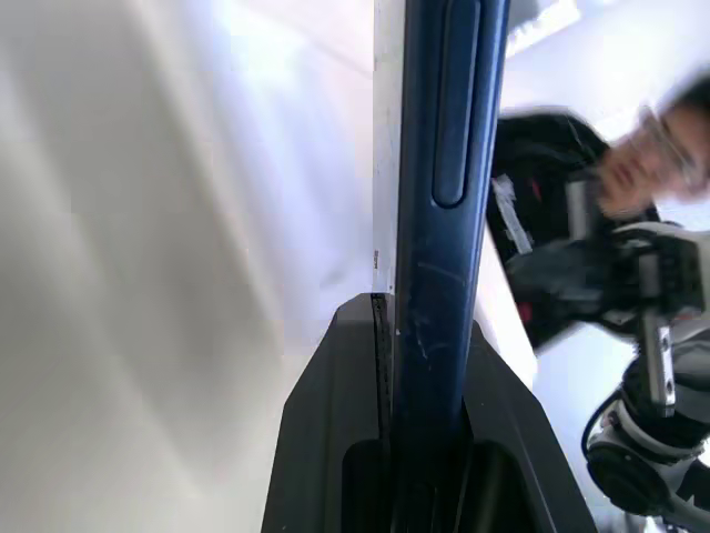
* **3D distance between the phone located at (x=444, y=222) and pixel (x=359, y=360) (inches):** 1.1
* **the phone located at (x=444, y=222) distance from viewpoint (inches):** 2.2
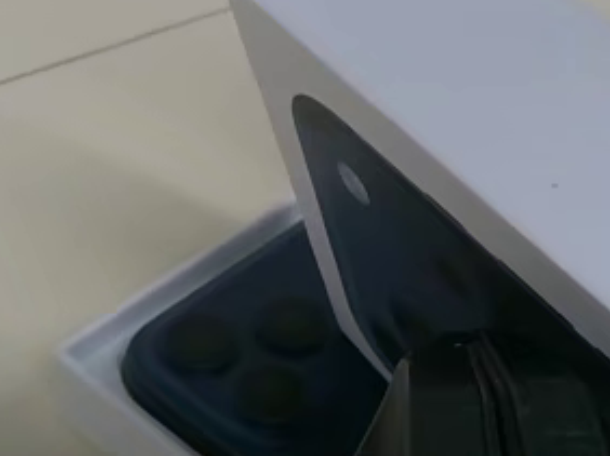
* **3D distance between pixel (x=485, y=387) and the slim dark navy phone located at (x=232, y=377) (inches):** 3.7
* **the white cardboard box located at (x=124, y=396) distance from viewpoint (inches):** 6.5
